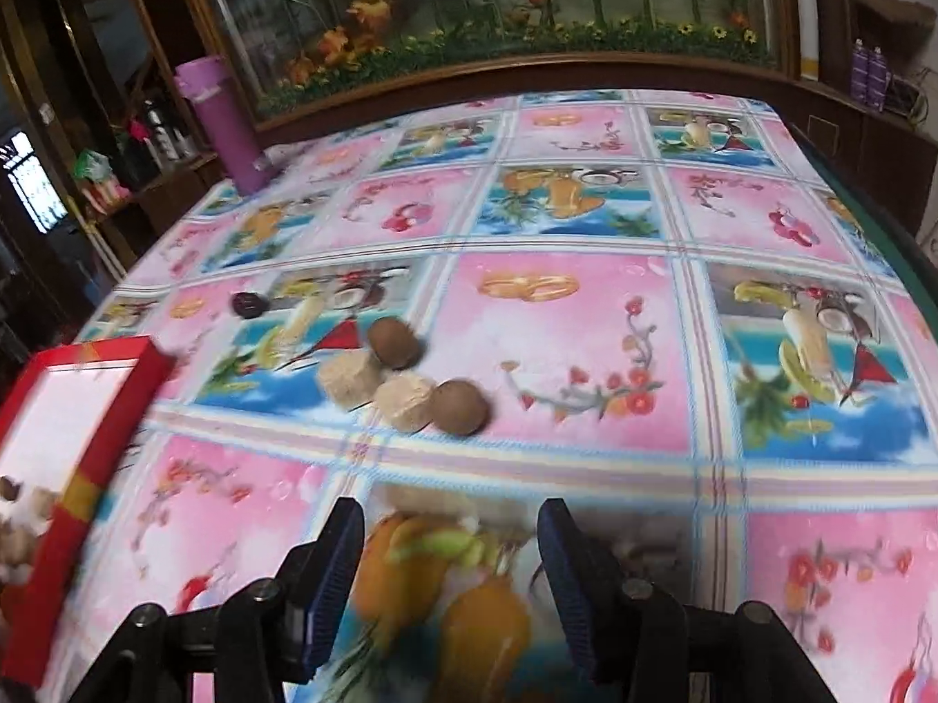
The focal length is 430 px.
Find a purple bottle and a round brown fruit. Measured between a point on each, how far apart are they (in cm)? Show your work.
Purple bottle: at (204, 81), depth ≈ 35.4 cm
Round brown fruit: at (461, 408), depth ≈ 16.3 cm
Gap in the image plane ≈ 50.8 cm
Depth gap = 35.4 - 16.3 = 19.1 cm
Distance = √(gap in the image plane² + depth gap²) = √(50.8² + 19.1²) = 54.3 cm
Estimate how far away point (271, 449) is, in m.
0.190
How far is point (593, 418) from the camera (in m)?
0.162
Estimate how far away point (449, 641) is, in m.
0.121
